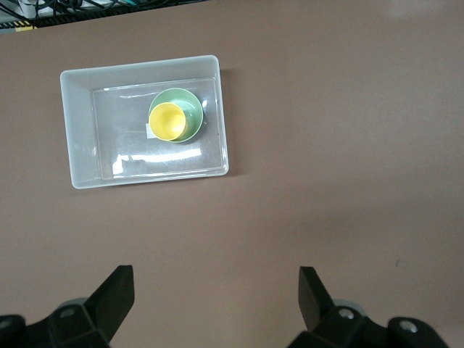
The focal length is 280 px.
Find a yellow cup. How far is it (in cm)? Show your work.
Pixel: (167, 119)
Opposite edges: (159, 104), (176, 138)
Apparent size = sqrt((176 - 159)^2 + (138 - 104)^2) = 38 px
Real size ≈ 7.5 cm
Distance from the camera = focal length * real size / apparent size = 280 * 7.5 / 38 = 55.3 cm
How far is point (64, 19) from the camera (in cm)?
67.4
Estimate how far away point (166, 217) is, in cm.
66.8
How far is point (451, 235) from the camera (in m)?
0.67
